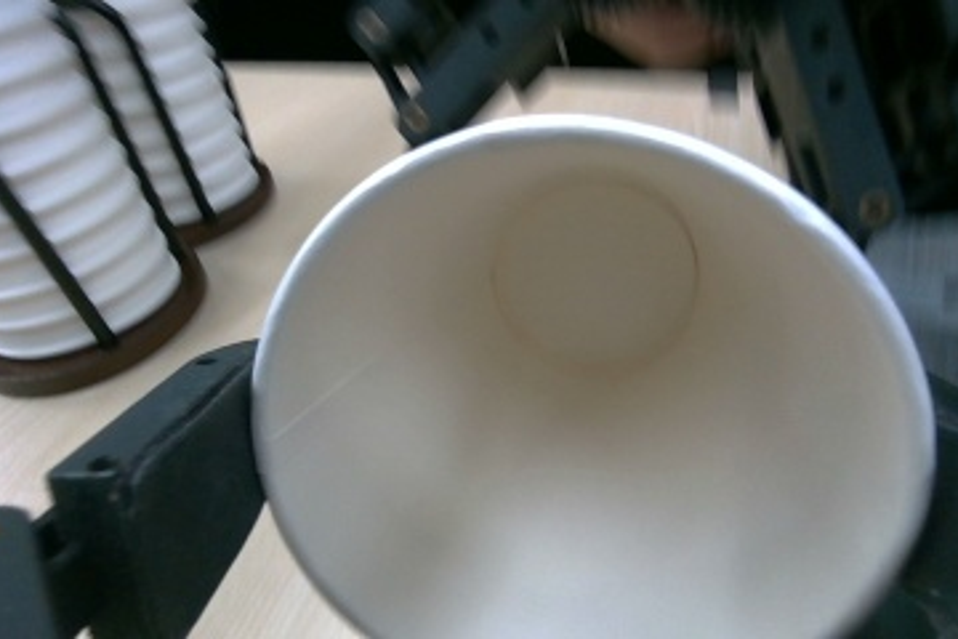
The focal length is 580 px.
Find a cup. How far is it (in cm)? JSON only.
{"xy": [621, 331], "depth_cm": 11.3}
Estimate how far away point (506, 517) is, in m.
0.089
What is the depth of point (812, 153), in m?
0.115
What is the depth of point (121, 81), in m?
0.266
